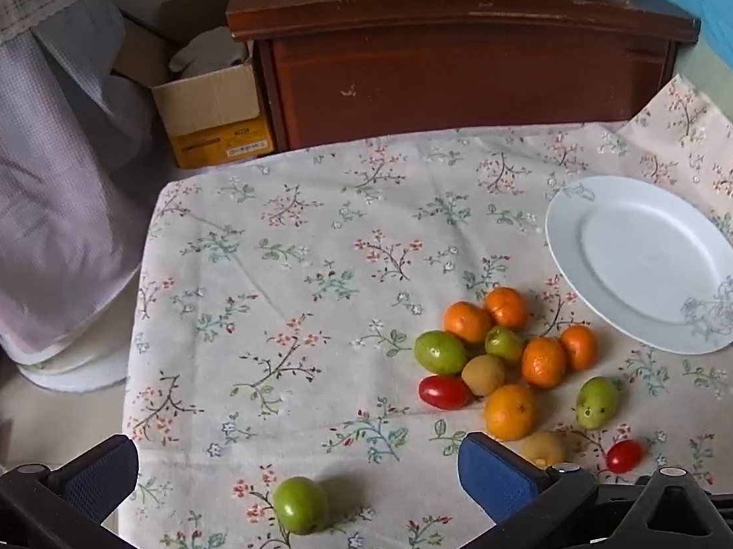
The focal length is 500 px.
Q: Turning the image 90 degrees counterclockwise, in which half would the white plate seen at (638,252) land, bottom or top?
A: top
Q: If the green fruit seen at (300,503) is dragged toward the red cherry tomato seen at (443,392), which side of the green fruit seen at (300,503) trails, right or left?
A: left
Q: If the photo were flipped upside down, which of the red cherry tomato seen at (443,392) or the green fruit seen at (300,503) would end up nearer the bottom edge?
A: the red cherry tomato
